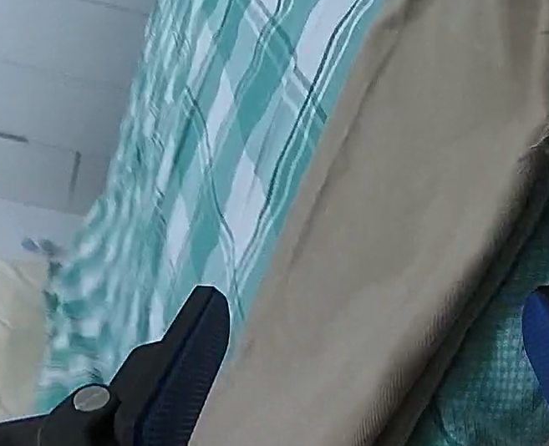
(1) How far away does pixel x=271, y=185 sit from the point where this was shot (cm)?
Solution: ~35 cm
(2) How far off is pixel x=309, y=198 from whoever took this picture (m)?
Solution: ~0.26 m
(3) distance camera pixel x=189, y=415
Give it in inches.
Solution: ~4 in
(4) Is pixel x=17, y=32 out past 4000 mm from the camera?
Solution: no
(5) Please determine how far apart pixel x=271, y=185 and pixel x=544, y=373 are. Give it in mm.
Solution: ~269 mm
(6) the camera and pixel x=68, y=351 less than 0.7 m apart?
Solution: no
